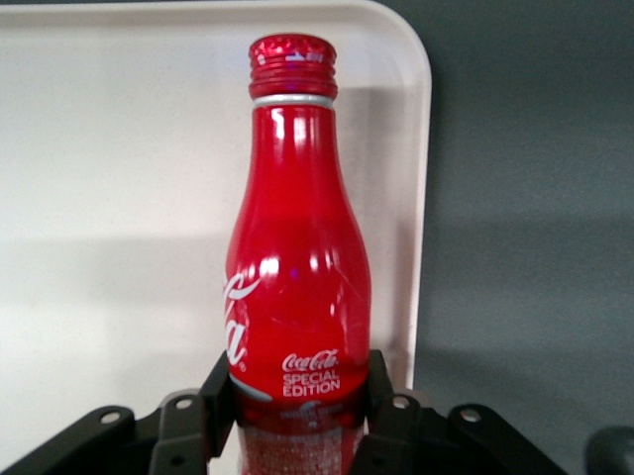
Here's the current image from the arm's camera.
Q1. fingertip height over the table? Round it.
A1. around 3 cm

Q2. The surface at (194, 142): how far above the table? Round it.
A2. around 0 cm

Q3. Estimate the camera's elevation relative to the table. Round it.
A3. around 18 cm

